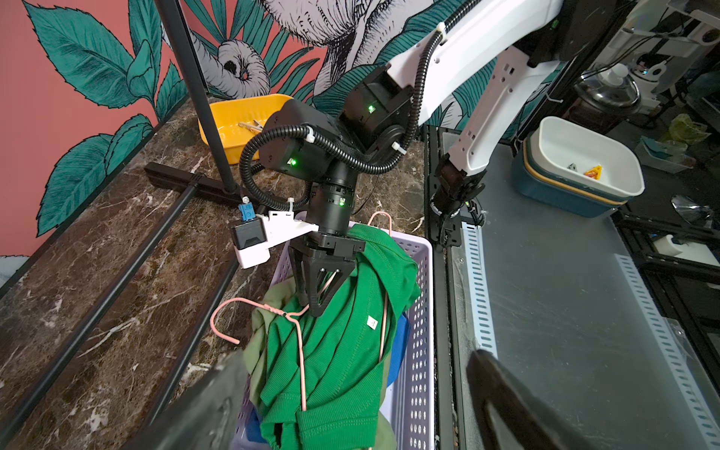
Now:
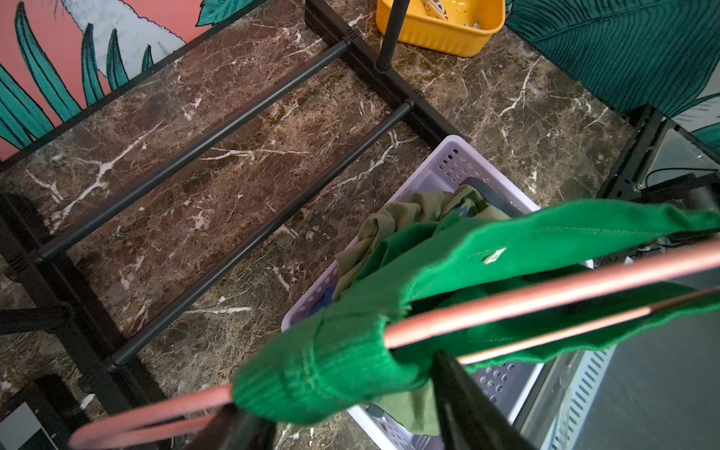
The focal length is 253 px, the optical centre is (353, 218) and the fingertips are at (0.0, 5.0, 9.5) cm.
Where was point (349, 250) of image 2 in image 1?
[251, 346]
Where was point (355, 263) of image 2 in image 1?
[259, 354]
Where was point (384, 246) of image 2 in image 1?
[275, 326]
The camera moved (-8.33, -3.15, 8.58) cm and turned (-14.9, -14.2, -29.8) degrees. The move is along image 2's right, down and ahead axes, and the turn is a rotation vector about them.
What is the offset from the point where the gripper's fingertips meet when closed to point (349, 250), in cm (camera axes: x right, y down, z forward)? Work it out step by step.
Same point in image 1: (251, 346)
Lens distortion: small
With the camera's turn undone = (251, 346) rotated by (14.9, 14.2, 29.8) degrees = (294, 225)
Shift in x = 294 - 349 = -55 px
Pixels from centre = 294 - 353 = -59 px
Depth = (focal length * move right - pixels from centre * move ahead) / shift = (253 * (-8.33) - (-59) * 8.58) / (-55) = (-2107.49 - (-506.22)) / (-55) = -1601.27 / (-55) = 29.1 cm
Right of the camera ~ -0.5 cm
Down from the camera ~ 3.5 cm
Offset = (right, down, depth) - fingertips = (-0.5, 3.5, 29.1) - (0.0, 5.0, 9.5) = (-0.5, -1.5, 19.6) cm
Would closing now pinch that exact spot? no
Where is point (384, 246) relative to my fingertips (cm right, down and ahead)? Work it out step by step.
Same point in image 1: (275, 326)
Lens distortion: small
With the camera's turn undone = (275, 326) rotated by (14.9, 14.2, 29.8) degrees = (318, 222)
Shift in x = 318 - 384 = -66 px
Pixels from centre = 318 - 353 = -35 px
Depth = (focal length * move right - pixels from centre * move ahead) / shift = (253 * (-8.33) - (-35) * 8.58) / (-66) = (-2107.49 - (-300.3)) / (-66) = -1807.19 / (-66) = 27.4 cm
Right of the camera ~ 3.3 cm
Down from the camera ~ 2.8 cm
Offset = (right, down, depth) - fingertips = (3.3, 2.8, 27.4) - (0.0, 5.0, 9.5) = (3.3, -2.2, 17.9) cm
Would closing now pinch that exact spot? no
